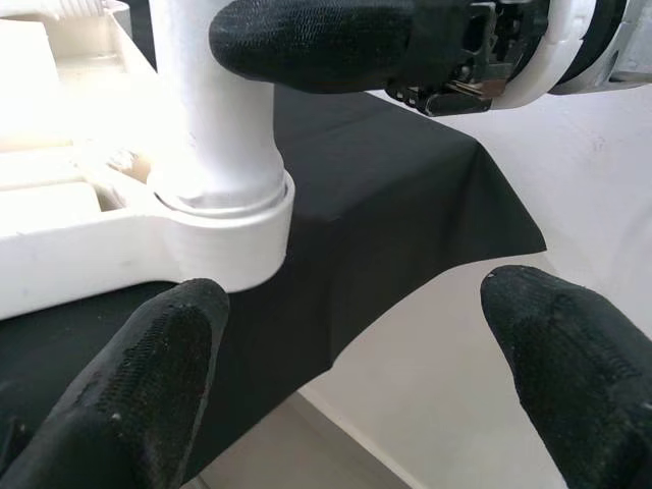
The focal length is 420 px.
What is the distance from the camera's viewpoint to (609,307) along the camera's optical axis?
0.075 m

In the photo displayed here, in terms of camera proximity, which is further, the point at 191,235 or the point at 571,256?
the point at 571,256

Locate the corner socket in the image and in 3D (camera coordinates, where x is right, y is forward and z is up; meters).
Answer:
(226, 229), at (-0.044, 0.178, 0.006)

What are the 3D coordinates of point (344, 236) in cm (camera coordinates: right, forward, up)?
(1.1, 29.5, 0.5)

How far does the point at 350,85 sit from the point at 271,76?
0.022 meters

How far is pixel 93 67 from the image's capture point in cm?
34.9

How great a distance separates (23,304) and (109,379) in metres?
0.153

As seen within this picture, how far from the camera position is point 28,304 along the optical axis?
0.589 feet

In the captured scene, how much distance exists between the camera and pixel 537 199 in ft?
1.441

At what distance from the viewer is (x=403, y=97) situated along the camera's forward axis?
0.442 feet

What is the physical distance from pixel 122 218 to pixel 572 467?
17.2cm

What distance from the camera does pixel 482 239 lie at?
42.7 centimetres

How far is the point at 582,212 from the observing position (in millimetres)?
414

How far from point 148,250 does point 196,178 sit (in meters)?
0.044

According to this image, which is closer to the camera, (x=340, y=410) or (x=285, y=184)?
(x=285, y=184)

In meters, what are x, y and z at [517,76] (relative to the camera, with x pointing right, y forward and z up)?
(0.062, 0.137, 0.055)

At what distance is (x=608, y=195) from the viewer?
1.288ft

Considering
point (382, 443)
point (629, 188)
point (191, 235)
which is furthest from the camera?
point (382, 443)
